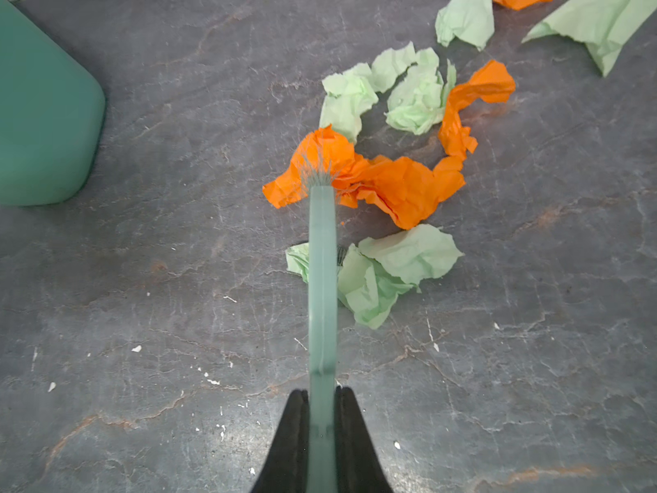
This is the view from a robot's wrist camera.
Point (350, 331) and point (129, 354): how much farther off is the second one, in cm? Leave out the unit. 4.3
Please tell me the depth of point (476, 414) as seen from the camera. In cm, please. Leave out the unit. 21.3
Checking: how far is point (567, 302) from my camera right now, in cm? Leave out the unit. 21.5
From the camera, how far is point (254, 419), in cm? Leave out the unit. 24.5
I want to know how far point (188, 464) is from the camera. In cm, please. Leave out the unit. 24.9
